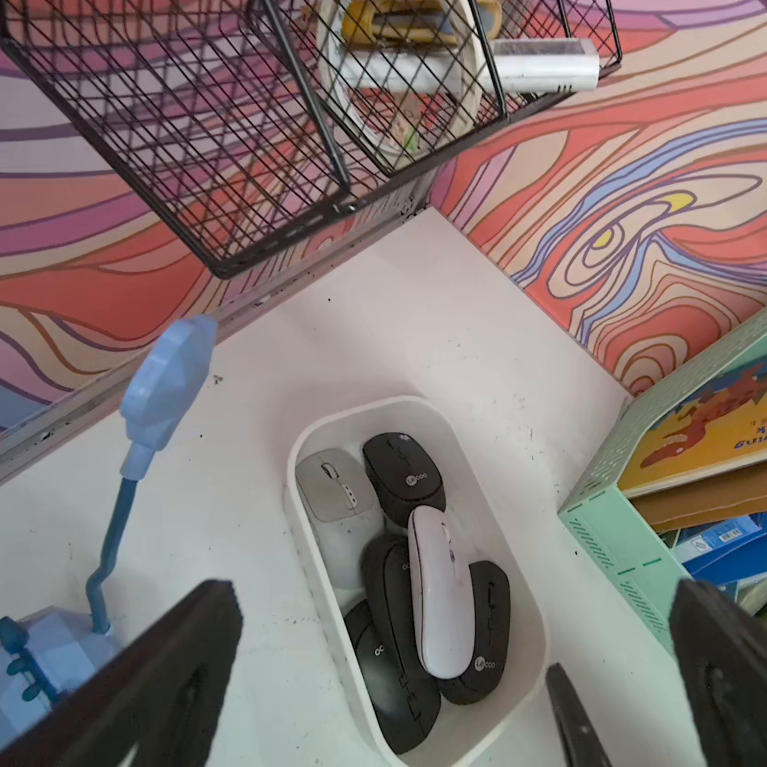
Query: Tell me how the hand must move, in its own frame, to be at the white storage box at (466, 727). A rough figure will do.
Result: 1 cm right, 30 cm down and 12 cm forward
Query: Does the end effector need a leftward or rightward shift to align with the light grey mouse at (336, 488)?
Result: left
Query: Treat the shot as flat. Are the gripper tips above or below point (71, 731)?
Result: above
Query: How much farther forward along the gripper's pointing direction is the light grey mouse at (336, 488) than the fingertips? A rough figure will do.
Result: 23 cm
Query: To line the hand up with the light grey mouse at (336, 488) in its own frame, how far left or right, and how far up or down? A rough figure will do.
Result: 10 cm left and 18 cm down
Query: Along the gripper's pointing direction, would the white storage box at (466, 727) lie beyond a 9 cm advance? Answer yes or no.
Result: yes
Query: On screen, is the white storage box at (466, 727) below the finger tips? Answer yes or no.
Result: yes
